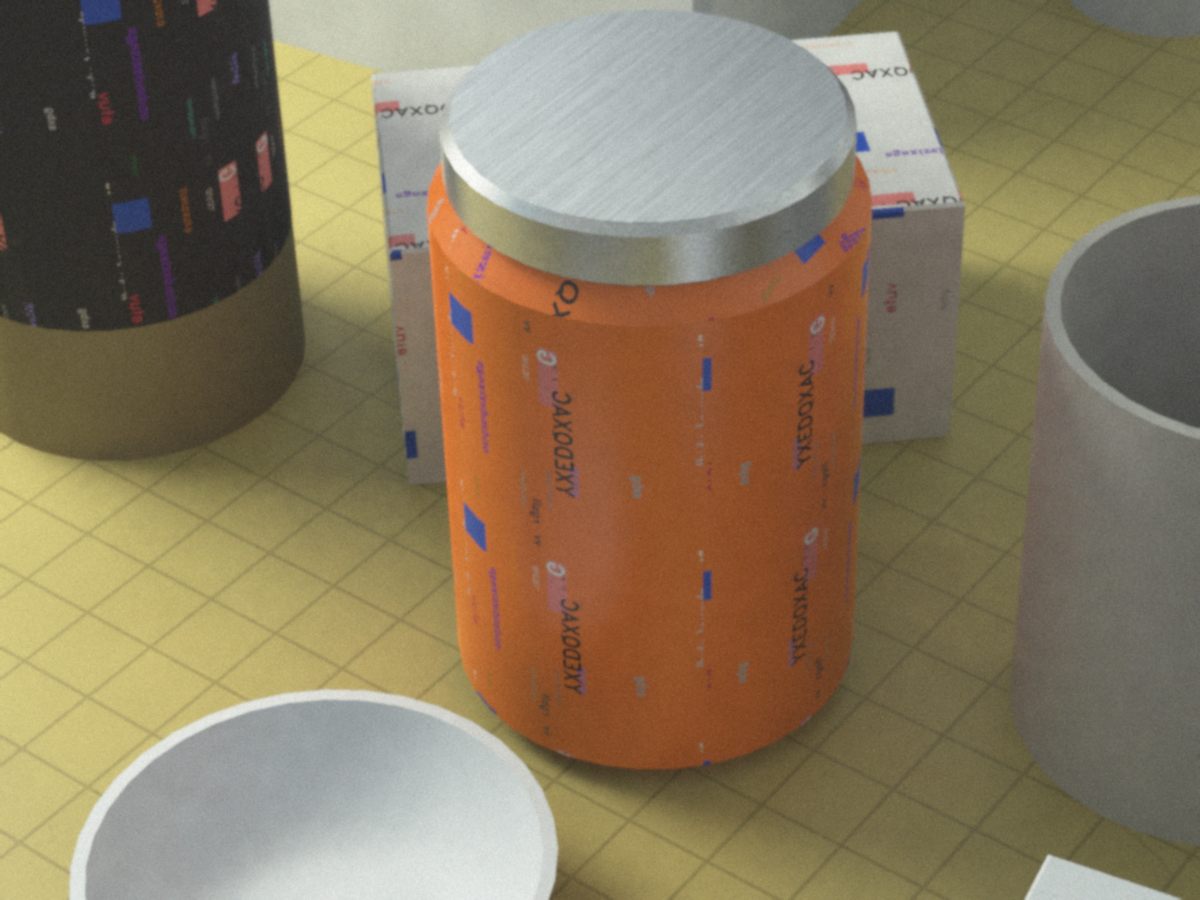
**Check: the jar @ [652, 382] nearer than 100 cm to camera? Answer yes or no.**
Yes

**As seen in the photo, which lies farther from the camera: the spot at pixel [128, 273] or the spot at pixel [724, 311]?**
spot at pixel [128, 273]

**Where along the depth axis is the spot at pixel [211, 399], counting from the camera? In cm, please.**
71.6

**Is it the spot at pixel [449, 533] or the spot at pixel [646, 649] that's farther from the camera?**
spot at pixel [449, 533]

